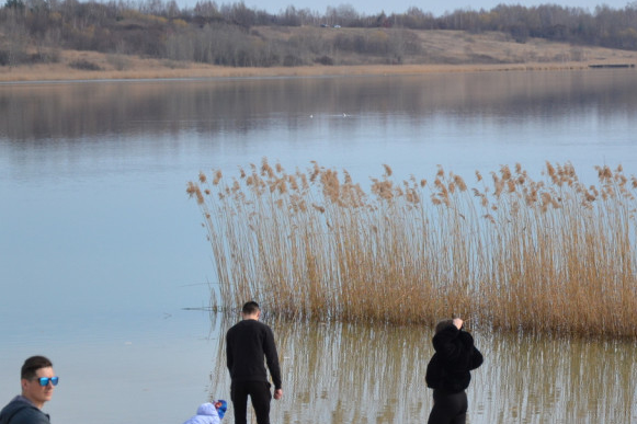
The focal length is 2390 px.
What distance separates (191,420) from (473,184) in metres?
36.2

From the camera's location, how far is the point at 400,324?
34.7 metres

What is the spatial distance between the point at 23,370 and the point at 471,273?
23037mm

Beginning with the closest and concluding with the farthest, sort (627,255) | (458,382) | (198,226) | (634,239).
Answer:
1. (458,382)
2. (627,255)
3. (634,239)
4. (198,226)

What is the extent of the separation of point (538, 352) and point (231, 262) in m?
8.18

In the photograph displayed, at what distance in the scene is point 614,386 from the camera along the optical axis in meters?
28.3

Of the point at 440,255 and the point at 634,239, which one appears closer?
the point at 440,255

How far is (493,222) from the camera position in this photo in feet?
112

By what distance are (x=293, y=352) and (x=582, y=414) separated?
7.45 m

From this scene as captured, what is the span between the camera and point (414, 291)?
34.9 m

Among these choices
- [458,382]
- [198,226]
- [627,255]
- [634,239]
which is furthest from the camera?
[198,226]

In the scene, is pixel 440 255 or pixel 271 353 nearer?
pixel 271 353

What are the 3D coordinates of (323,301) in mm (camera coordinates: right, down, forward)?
(82, 1350, 35883)

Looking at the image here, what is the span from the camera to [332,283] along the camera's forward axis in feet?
118

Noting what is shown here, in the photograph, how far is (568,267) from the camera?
3279cm

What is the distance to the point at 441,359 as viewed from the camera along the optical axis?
59.6 ft

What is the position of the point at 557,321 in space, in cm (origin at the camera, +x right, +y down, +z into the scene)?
(330, 152, 3294)

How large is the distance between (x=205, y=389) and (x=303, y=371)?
2532mm

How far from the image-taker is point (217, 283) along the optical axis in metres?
42.4

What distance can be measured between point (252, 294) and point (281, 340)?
3.18m

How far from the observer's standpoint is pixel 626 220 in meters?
32.8

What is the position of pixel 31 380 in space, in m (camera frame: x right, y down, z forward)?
(-1.46, 0.86, 12.20)

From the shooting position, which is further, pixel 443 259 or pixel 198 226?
pixel 198 226
